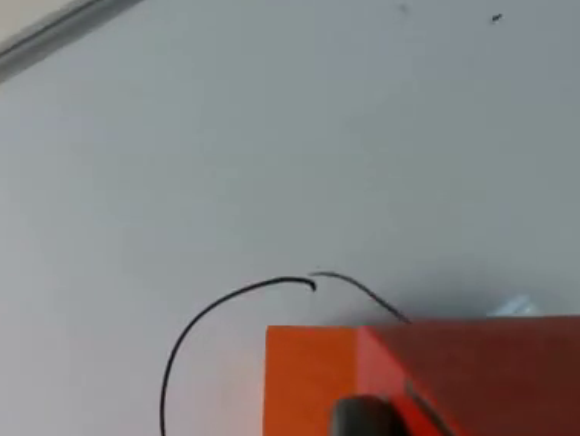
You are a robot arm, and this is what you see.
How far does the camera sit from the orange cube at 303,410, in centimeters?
Estimated at 28.4 centimeters.

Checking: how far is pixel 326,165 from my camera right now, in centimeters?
Around 37.5 centimeters.

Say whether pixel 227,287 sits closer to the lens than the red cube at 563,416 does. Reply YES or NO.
NO

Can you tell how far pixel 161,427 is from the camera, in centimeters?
About 33.7 centimeters.

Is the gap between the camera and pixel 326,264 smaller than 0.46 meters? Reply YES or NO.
YES

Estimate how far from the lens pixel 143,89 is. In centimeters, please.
Depth: 38.8 centimeters.

